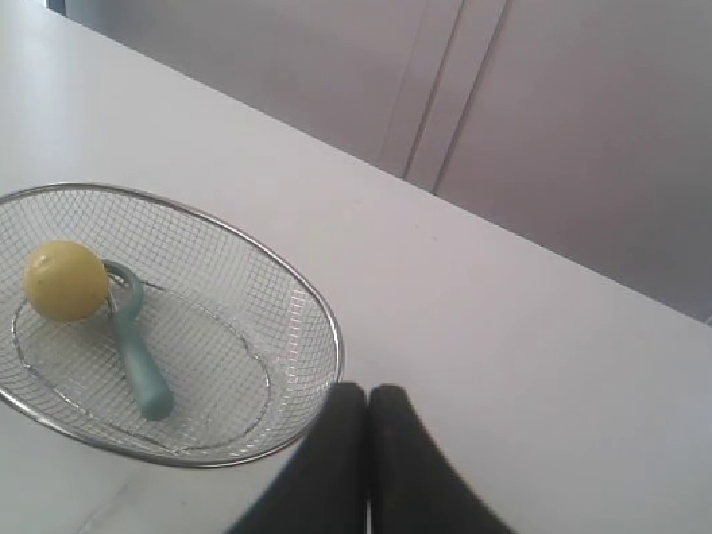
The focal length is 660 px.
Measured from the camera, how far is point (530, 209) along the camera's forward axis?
1.251m

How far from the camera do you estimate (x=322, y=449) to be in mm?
92

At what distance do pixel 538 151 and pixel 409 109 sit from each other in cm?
24.8

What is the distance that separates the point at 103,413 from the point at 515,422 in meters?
0.326

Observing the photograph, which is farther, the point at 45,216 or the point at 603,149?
the point at 603,149

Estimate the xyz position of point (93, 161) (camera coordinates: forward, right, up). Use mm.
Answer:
(677, -265, 107)

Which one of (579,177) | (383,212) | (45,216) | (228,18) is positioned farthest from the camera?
(228,18)

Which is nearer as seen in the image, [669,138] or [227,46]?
[669,138]

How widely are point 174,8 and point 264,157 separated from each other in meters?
0.751

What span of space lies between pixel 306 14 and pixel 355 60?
0.387ft

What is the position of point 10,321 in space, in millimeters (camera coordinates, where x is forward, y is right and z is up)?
(514, -263, -42)

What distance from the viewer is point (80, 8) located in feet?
4.778

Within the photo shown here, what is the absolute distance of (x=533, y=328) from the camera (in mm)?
645

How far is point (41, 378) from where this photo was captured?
1.608ft

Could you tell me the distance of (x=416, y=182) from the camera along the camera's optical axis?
4.375 feet

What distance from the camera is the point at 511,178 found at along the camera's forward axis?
1.228 m

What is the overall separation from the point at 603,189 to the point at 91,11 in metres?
1.123

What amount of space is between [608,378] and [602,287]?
12.6cm

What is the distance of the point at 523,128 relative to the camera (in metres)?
1.155

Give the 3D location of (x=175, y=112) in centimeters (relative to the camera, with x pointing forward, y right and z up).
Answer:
(76.9, -20.7, 17.8)

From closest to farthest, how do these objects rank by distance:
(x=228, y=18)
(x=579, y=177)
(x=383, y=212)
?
(x=383, y=212)
(x=579, y=177)
(x=228, y=18)

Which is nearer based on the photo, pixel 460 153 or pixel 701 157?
pixel 701 157

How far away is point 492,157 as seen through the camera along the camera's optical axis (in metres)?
1.217
